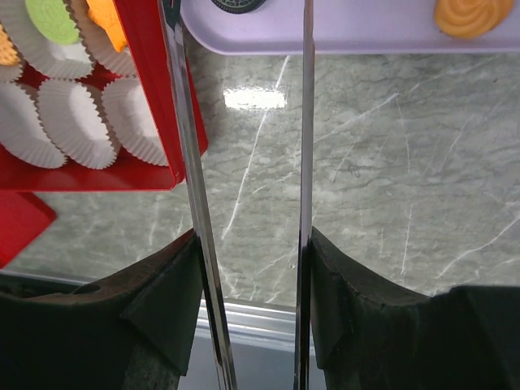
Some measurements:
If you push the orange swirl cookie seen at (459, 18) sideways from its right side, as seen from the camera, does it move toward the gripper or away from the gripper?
toward the gripper
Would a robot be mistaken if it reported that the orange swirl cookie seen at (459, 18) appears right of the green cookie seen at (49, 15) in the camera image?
no
